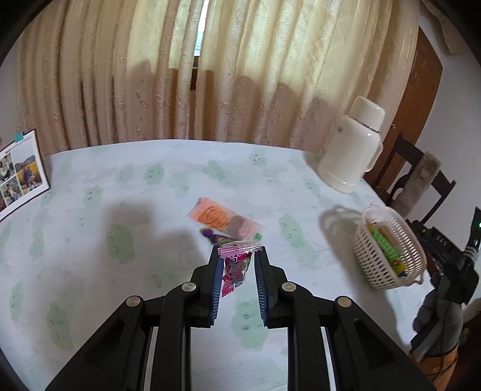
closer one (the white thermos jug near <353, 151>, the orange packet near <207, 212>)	The orange packet
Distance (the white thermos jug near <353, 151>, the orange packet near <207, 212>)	35.6 cm
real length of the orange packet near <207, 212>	10.8 cm
